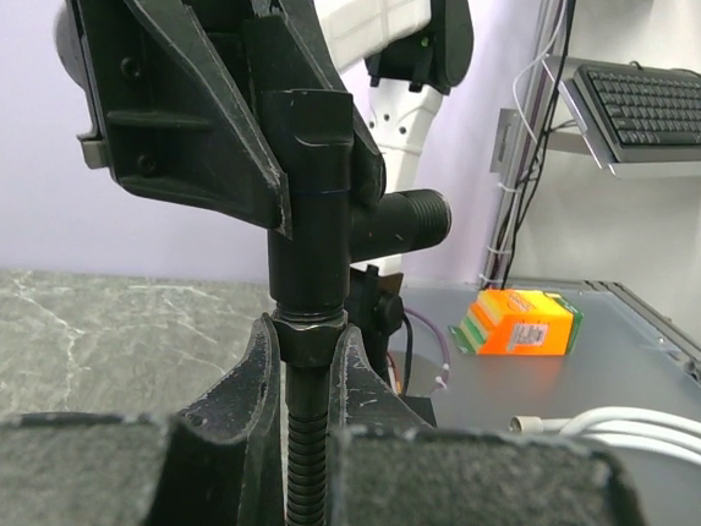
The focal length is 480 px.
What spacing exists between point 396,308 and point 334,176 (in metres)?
0.40

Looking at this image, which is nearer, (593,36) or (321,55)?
(321,55)

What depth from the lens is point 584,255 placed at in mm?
951

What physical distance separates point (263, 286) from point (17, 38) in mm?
512

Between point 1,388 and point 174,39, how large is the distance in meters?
0.55

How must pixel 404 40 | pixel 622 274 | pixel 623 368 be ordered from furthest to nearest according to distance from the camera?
1. pixel 622 274
2. pixel 623 368
3. pixel 404 40

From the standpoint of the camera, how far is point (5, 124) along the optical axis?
0.73 meters

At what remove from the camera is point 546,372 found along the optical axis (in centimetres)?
63.6

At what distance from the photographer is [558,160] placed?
0.88 metres

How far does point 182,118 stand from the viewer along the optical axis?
0.14 meters

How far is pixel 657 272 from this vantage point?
979 millimetres

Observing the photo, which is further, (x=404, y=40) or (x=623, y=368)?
(x=623, y=368)

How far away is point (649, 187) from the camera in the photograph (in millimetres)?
912

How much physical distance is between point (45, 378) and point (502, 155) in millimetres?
725

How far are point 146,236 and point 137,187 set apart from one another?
70.5 centimetres

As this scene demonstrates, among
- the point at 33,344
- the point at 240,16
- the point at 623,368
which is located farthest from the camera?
the point at 623,368

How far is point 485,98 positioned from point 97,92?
71.9cm

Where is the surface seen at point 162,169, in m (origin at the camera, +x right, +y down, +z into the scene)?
(-0.065, -0.032, 0.165)

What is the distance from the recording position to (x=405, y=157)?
18.78 inches

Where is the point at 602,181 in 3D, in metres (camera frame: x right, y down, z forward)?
(0.467, -0.150, 0.900)

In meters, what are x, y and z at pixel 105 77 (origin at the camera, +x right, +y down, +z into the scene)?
(-0.077, -0.058, 0.149)

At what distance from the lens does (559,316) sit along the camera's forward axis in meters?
0.64
